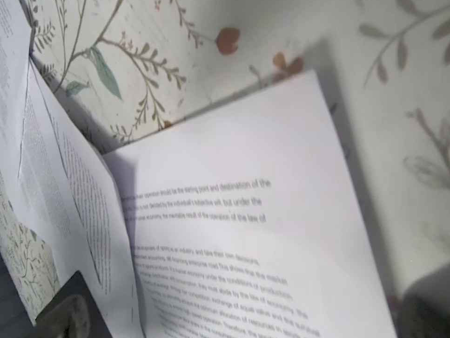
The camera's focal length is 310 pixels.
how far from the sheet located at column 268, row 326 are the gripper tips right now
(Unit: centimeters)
5.7 cm
